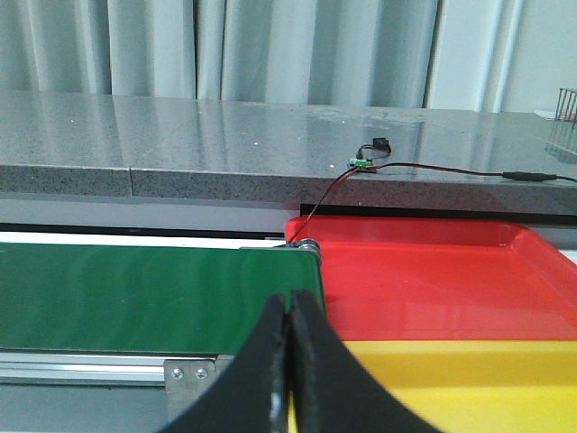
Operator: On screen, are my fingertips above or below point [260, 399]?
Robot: Above.
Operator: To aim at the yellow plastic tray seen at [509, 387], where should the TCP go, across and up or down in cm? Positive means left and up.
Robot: [-17.6, -19.3]
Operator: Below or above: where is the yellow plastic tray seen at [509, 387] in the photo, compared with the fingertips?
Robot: Below.
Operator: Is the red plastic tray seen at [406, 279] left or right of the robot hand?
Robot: right
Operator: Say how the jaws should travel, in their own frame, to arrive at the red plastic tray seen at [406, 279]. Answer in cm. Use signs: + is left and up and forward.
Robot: [-13.5, -19.2, 36.1]
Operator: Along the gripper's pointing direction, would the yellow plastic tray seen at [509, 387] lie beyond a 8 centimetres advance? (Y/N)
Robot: Y.
